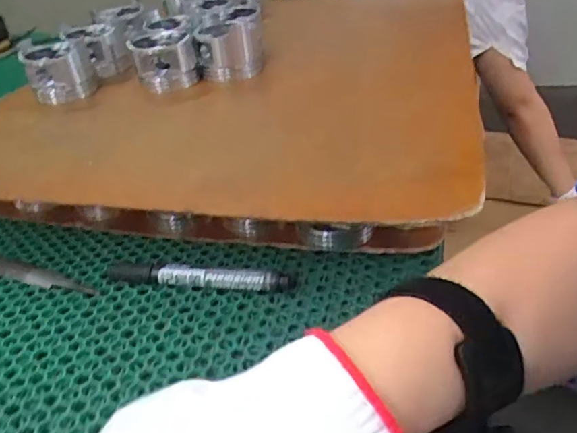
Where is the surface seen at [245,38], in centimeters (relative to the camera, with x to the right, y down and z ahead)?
(-4.5, -18.8, 53.4)

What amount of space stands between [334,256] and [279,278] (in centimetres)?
5.7

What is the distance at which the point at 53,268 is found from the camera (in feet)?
1.385

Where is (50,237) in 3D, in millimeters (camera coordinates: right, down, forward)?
(-217, 19, 461)

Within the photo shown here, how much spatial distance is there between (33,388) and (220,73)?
360mm

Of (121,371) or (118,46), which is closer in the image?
(121,371)

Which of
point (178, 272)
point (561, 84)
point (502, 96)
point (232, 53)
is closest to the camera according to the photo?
point (178, 272)

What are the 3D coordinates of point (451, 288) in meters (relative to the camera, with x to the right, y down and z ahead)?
(0.071, 0.031, 0.225)

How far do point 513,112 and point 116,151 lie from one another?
98.5 cm

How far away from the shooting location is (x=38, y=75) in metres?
0.526

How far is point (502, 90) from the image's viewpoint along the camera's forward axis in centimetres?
111.7

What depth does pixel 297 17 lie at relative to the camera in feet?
2.813

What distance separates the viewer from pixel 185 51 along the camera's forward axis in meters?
0.541

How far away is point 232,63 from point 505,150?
0.980m

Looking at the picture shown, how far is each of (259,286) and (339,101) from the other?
2.579ft

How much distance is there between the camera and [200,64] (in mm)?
549

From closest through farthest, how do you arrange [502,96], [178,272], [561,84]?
[178,272]
[502,96]
[561,84]

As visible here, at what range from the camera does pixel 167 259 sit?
0.421 m

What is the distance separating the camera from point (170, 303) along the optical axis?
380mm

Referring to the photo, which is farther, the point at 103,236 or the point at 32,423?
the point at 103,236

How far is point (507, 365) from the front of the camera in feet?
0.672

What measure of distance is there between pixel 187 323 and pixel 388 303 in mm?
186

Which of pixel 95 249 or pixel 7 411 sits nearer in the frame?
pixel 7 411
